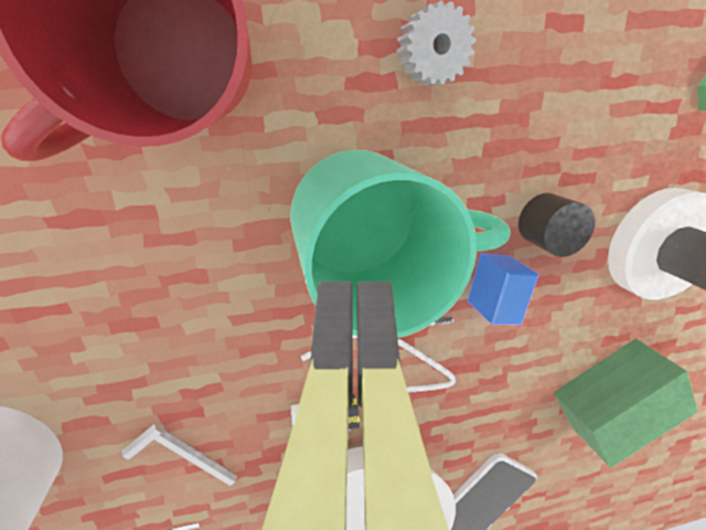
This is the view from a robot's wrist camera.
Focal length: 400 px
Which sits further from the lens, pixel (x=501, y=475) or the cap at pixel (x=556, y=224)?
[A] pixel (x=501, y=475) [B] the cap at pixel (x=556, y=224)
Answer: [A] pixel (x=501, y=475)
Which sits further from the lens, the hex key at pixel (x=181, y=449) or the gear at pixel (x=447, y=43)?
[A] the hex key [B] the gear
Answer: [A] the hex key
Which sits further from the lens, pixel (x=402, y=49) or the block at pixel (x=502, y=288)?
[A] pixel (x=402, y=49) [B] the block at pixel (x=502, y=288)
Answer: [B] the block at pixel (x=502, y=288)
